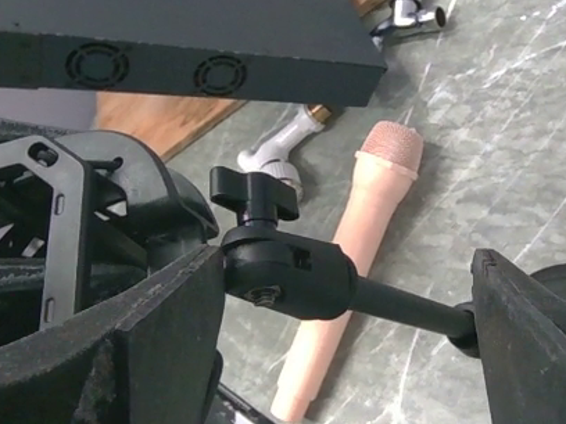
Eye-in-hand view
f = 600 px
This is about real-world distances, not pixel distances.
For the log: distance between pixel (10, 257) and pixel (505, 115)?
34.1 centimeters.
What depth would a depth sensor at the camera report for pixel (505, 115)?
41.8 centimeters.
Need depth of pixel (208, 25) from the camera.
42.9 centimeters.
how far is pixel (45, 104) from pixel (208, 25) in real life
48.8 centimeters.
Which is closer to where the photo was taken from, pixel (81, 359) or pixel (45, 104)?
Pixel (81, 359).
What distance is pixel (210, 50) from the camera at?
41.1 centimeters.
